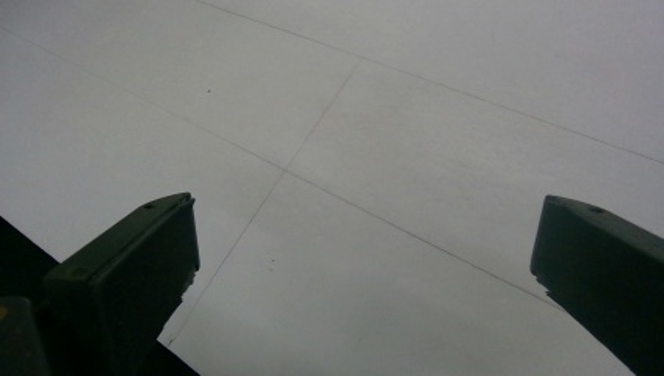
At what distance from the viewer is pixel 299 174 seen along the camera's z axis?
0.645ft

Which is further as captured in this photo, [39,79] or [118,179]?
[39,79]

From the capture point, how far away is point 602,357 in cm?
14.5

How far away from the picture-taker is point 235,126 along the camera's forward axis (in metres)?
0.216

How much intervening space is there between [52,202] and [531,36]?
1.045 feet

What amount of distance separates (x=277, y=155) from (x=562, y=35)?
0.631 ft

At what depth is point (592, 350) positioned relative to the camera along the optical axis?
146 millimetres

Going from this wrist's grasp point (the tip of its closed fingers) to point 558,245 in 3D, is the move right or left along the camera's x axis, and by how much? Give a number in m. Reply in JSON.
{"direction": "right", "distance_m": 0.048}

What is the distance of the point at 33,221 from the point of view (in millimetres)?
207

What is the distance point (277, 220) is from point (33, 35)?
272mm

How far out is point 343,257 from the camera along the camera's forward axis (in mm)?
175

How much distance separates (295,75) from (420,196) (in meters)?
0.115

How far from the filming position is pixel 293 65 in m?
0.229

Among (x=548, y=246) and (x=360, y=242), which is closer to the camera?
(x=548, y=246)

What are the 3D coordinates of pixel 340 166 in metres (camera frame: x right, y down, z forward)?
(0.005, -0.012, 0.195)

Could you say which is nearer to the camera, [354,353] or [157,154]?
[354,353]

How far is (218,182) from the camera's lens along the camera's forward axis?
201mm

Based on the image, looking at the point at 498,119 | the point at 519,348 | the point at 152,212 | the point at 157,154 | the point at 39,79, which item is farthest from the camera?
the point at 39,79

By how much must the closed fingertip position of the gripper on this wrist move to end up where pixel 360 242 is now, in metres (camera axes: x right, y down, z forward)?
(0.007, 0.022, 0.065)

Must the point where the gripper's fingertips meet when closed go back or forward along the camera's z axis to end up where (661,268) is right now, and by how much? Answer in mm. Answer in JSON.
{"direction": "back", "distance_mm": 52}

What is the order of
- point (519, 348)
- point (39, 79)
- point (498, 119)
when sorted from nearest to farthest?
1. point (519, 348)
2. point (498, 119)
3. point (39, 79)

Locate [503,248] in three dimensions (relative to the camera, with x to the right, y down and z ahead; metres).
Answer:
(0.085, 0.030, 0.167)

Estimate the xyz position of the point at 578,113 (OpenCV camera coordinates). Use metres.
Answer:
(0.138, -0.041, 0.189)

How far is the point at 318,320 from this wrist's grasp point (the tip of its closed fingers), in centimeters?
8.0

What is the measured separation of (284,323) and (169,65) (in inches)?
7.75

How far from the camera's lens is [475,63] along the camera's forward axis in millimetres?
211

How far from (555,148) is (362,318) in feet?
0.450
